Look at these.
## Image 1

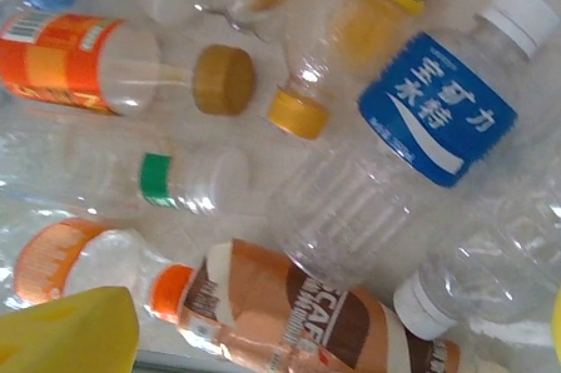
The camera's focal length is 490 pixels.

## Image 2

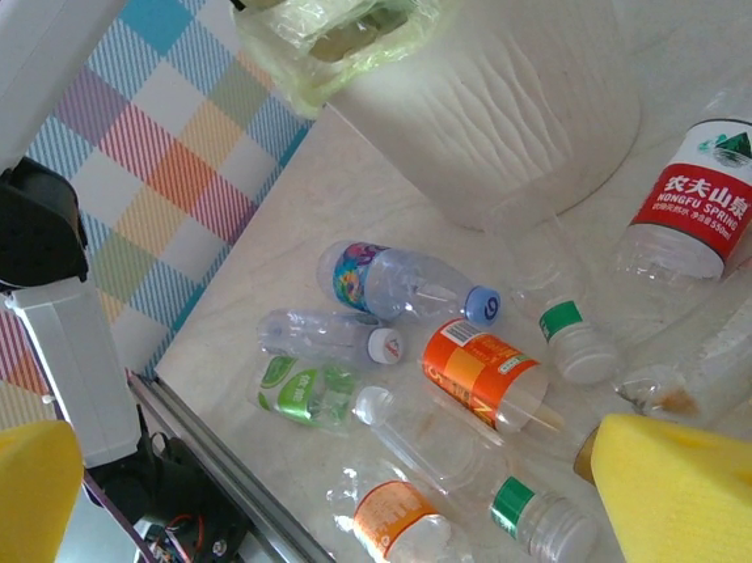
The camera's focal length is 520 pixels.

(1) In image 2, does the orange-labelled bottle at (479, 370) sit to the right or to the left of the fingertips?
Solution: right
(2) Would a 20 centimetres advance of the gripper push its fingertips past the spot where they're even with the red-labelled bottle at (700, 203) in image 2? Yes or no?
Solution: no
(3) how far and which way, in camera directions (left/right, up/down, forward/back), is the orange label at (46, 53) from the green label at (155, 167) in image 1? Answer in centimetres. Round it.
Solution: 7 left; 6 up; 1 forward
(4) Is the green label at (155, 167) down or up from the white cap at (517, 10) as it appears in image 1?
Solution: down
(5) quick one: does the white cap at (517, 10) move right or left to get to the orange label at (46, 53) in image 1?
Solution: left
